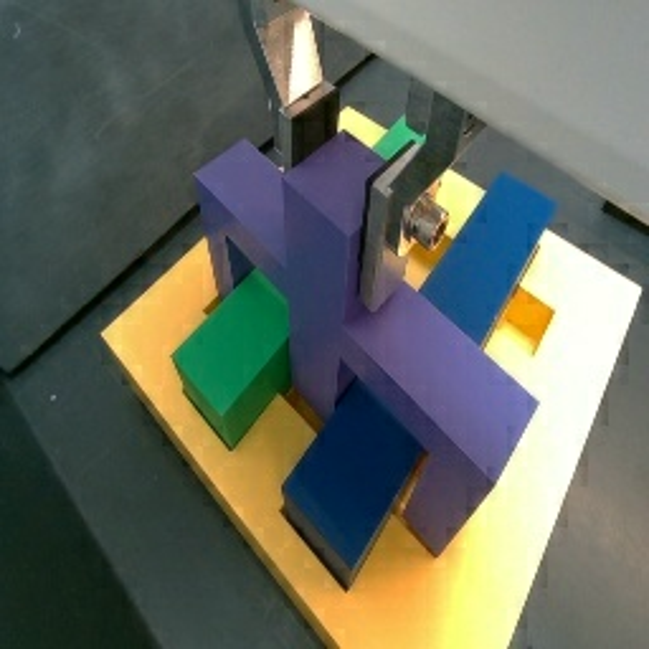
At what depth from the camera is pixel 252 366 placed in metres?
0.185

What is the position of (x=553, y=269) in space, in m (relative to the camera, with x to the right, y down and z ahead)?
(0.148, -0.027, 0.246)

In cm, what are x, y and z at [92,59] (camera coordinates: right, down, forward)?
(-17.1, -15.3, 30.0)

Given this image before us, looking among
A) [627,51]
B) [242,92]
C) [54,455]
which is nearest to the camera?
[627,51]

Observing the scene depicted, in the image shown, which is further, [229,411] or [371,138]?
[371,138]

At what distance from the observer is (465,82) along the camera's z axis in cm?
6.7

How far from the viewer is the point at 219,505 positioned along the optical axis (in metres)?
0.233

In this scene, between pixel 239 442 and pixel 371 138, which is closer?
pixel 239 442

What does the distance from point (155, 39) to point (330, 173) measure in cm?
27.5

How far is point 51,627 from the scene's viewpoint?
161 mm

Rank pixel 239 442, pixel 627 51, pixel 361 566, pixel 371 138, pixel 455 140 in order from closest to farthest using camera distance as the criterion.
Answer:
pixel 627 51
pixel 455 140
pixel 361 566
pixel 239 442
pixel 371 138

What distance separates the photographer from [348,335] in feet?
0.479

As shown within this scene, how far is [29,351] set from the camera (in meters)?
0.279

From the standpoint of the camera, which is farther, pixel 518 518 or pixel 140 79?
pixel 140 79

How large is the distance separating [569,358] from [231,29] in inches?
13.40

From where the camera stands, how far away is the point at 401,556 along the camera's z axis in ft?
0.570

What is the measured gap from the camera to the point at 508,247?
21.7 centimetres

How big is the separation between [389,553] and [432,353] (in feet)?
0.249

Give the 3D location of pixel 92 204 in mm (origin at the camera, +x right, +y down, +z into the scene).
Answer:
(-171, -71, 300)

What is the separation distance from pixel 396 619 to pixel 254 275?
0.138 metres

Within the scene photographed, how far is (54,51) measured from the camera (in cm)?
28.6

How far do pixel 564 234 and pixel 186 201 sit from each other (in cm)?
32.3

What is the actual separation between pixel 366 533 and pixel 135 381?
0.144 metres
